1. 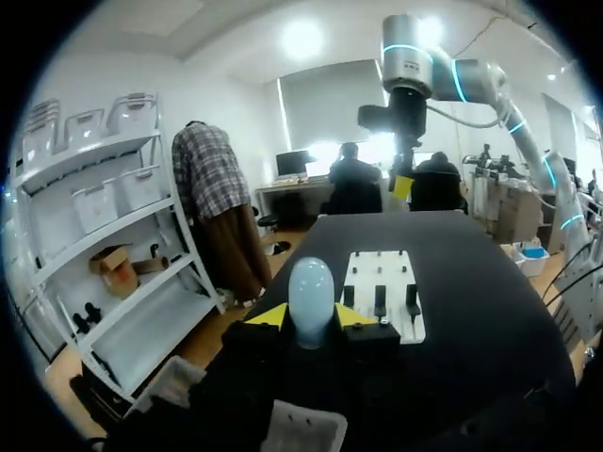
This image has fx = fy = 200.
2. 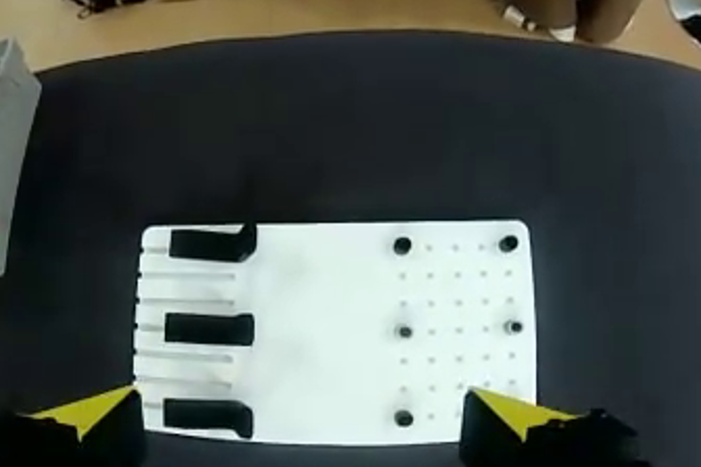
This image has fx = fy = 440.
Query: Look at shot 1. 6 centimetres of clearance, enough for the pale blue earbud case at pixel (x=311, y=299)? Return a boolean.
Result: True
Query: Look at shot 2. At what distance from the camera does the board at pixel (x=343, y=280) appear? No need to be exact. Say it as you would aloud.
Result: Thirty-one centimetres
